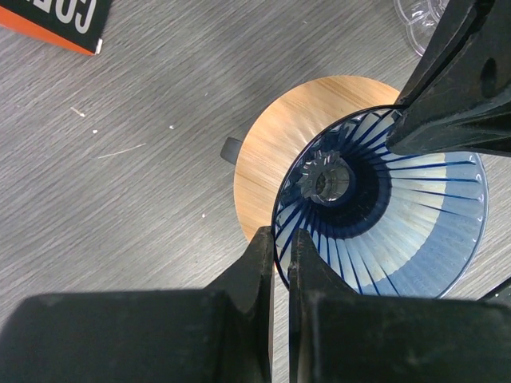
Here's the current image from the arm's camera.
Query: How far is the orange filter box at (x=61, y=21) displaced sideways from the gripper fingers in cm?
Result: Left by 12.6 centimeters.
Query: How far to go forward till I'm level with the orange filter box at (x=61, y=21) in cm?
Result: 11.8 centimeters.
